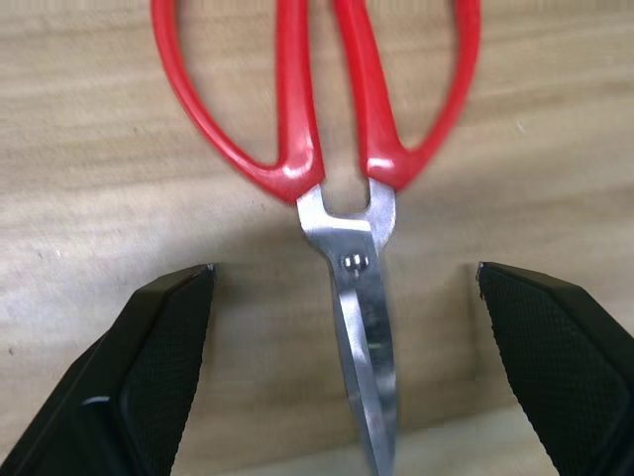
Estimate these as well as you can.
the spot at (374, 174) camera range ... 10.3 cm.
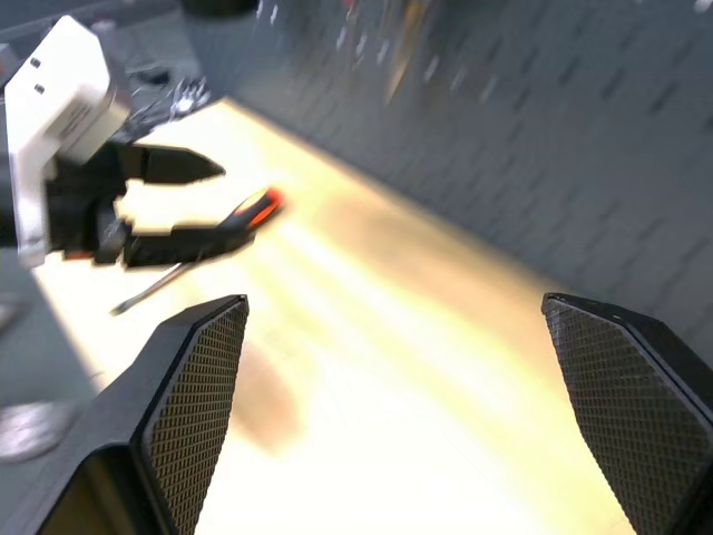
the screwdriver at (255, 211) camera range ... 42.7 cm.
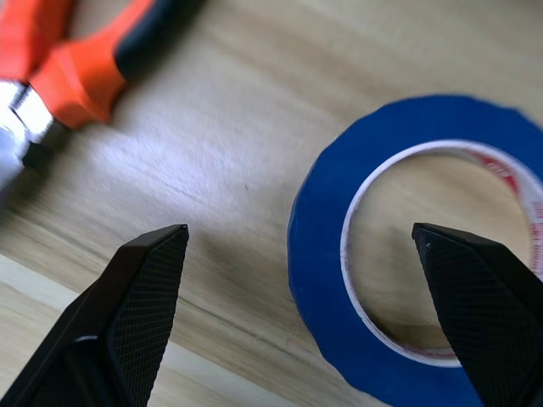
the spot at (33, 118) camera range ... 10.7 cm.
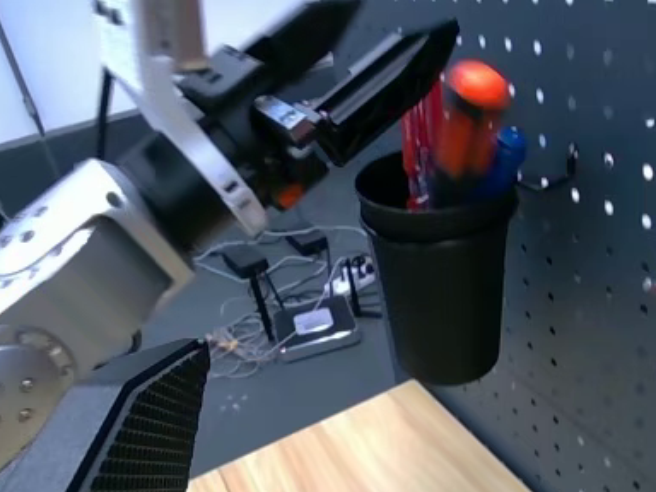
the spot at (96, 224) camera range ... 23.6 cm.
